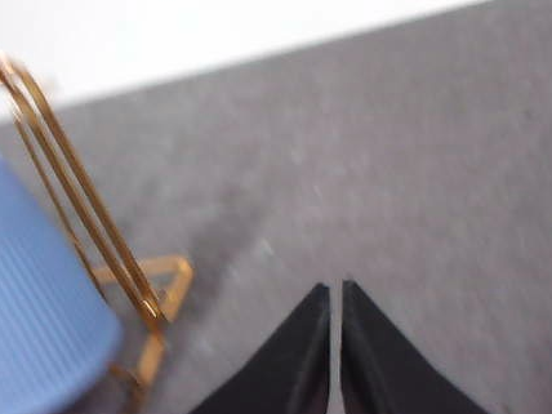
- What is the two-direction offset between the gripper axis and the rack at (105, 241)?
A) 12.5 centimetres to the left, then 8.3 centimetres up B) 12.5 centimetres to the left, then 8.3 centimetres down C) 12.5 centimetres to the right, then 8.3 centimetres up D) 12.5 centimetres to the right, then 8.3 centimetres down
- B) 12.5 centimetres to the left, then 8.3 centimetres down
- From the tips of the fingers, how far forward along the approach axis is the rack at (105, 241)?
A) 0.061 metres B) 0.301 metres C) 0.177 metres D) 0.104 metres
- C) 0.177 metres
